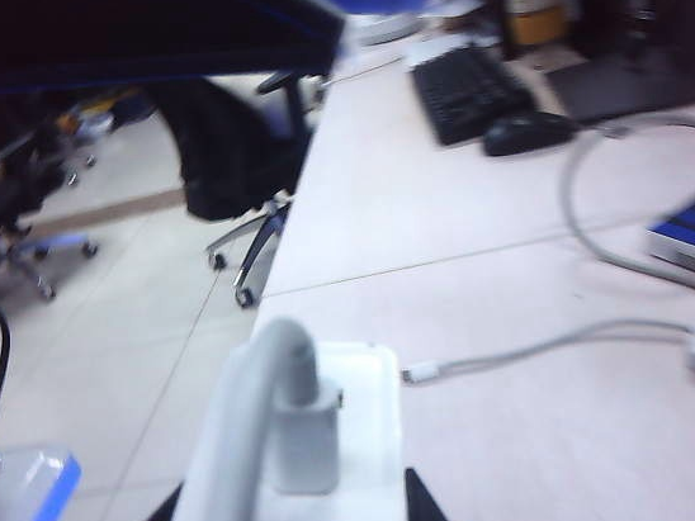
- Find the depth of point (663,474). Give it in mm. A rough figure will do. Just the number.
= 306
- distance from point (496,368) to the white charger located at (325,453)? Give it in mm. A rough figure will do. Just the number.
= 340
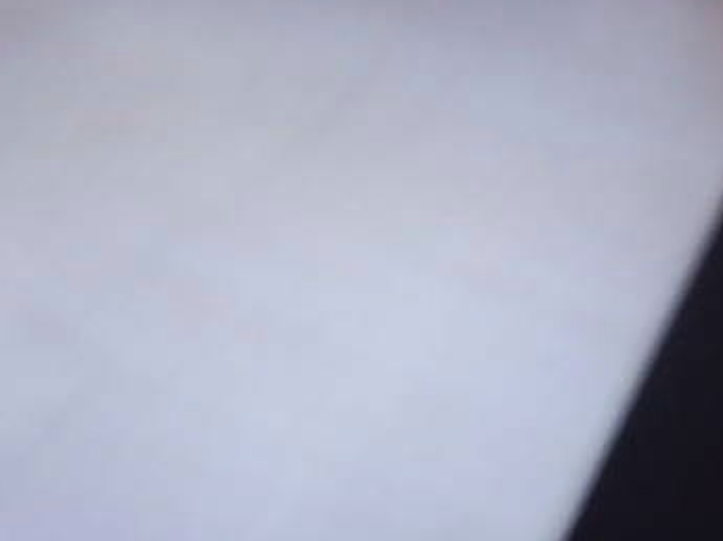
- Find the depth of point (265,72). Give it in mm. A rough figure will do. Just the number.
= 314
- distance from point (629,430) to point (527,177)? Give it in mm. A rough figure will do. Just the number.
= 92
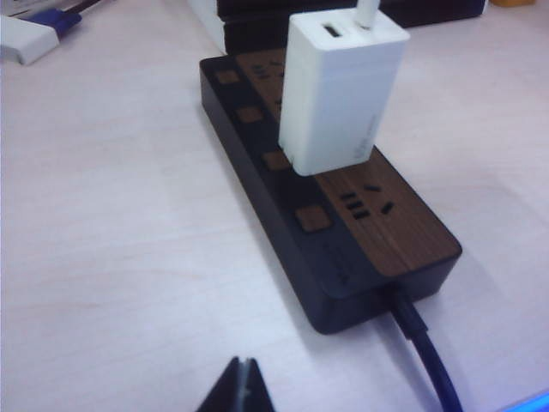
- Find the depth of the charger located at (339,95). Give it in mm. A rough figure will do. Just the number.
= 168
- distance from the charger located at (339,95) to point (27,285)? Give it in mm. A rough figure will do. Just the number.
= 168
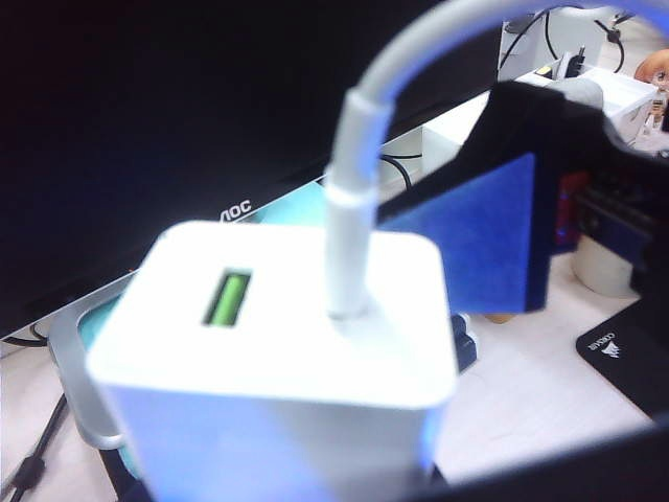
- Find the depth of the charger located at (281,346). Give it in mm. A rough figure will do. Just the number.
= 56
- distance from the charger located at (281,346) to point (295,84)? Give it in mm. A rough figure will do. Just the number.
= 270
